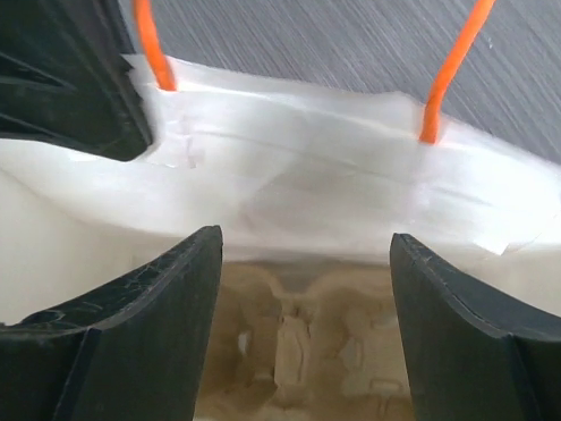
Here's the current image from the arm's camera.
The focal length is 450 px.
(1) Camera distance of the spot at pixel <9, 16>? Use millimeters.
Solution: 87 mm
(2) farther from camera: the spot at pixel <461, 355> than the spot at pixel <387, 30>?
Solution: no
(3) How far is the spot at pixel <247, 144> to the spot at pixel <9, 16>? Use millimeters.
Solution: 72 mm
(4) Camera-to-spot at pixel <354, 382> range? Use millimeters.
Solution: 262 mm
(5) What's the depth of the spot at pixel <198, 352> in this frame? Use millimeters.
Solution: 127 mm
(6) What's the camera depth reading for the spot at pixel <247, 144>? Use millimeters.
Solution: 144 mm
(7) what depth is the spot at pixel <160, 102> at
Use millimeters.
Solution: 129 mm
